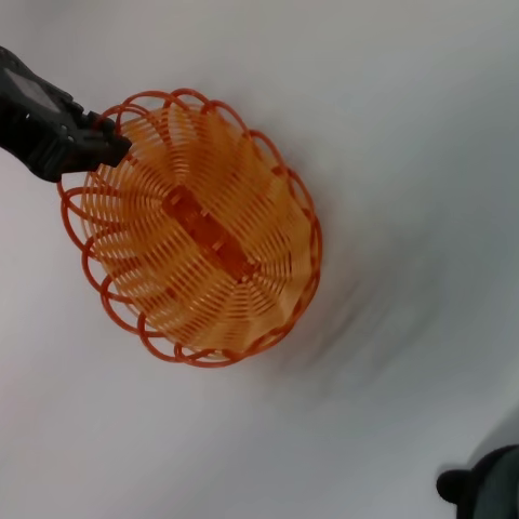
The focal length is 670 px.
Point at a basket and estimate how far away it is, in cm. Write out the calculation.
Position in the image: (201, 227)
Edge pixels: (92, 284), (291, 170)
Apparent size = √((291 - 92)² + (284 - 170)²) = 229 px
True size ≈ 12.5 cm
Distance from the camera = focal length · true size / apparent size = 670 · 12.5 / 229 = 36.6 cm
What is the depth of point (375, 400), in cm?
34.7
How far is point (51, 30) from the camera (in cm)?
40.0
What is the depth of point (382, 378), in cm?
34.7
